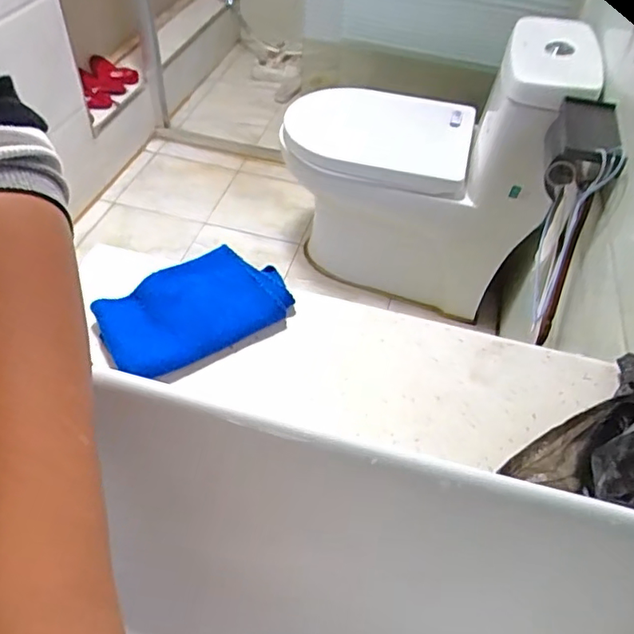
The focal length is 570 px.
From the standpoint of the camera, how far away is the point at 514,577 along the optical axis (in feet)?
0.86

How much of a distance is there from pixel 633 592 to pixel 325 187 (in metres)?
1.16

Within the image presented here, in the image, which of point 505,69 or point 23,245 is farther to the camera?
point 505,69

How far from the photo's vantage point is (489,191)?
4.105 ft

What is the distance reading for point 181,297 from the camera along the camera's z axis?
0.46m

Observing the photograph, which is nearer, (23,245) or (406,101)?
(23,245)

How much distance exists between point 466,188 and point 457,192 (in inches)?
1.79

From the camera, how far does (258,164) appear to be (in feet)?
6.24

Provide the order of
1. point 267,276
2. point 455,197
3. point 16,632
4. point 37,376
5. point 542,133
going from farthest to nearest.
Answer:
point 455,197
point 542,133
point 267,276
point 37,376
point 16,632

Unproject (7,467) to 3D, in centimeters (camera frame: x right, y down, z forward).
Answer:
(-10.2, 5.0, 18.7)

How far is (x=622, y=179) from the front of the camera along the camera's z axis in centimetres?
87.3

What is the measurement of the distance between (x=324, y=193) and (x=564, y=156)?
0.57 m

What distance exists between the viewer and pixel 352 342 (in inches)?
18.50

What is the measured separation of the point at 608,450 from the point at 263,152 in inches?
68.62

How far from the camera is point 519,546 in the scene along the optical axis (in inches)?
10.19

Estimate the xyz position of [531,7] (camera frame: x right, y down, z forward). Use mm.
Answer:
(589, -850, 1558)

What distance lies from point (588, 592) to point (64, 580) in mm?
219

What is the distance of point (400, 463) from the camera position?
25.7 centimetres

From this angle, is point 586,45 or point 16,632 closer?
point 16,632

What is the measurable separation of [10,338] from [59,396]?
27 millimetres

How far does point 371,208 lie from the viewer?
1329mm

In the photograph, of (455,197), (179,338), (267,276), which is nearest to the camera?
(179,338)

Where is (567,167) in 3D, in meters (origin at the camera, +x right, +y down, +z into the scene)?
(0.421, -0.252, 0.954)
